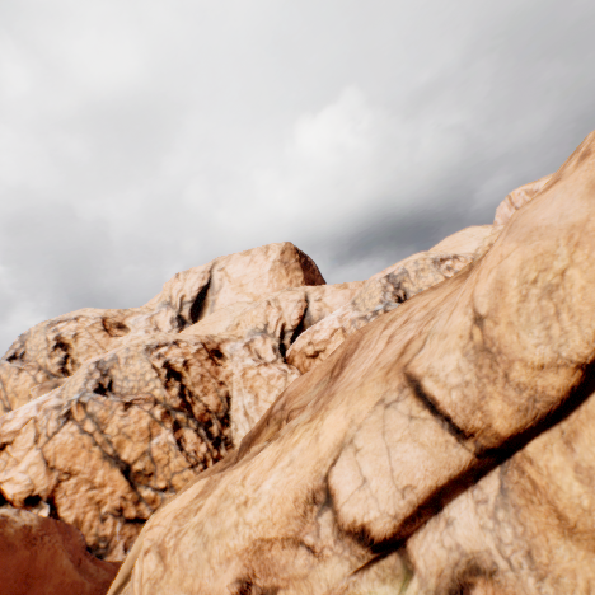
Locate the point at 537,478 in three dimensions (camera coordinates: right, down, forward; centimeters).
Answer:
(333, 253, 535)

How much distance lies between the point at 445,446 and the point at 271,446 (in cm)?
322

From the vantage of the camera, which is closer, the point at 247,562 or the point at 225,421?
the point at 247,562

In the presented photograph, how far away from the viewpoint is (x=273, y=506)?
6.65 meters

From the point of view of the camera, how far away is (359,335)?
11166mm

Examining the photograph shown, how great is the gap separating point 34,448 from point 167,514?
3086cm

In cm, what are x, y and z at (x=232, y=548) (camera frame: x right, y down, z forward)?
(-112, 433, 674)

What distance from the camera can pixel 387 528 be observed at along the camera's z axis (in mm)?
6028

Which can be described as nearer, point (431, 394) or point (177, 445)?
point (431, 394)

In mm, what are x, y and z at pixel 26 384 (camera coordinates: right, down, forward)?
(-46569, 15303, 70950)

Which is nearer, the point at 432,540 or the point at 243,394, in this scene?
the point at 432,540

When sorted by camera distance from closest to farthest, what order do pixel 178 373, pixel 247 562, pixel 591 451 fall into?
1. pixel 591 451
2. pixel 247 562
3. pixel 178 373

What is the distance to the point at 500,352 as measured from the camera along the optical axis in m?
5.92

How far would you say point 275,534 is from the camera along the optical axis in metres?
6.57

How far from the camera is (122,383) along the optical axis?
34.8m

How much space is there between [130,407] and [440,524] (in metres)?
31.3

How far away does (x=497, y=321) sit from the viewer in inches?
242

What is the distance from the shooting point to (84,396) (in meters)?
32.8

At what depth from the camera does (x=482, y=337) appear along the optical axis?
20.4 feet

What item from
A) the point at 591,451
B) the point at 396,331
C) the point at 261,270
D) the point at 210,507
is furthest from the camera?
the point at 261,270

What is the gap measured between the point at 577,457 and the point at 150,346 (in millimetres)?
35948

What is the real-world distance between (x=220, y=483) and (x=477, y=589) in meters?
4.62

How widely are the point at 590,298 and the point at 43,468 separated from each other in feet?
121
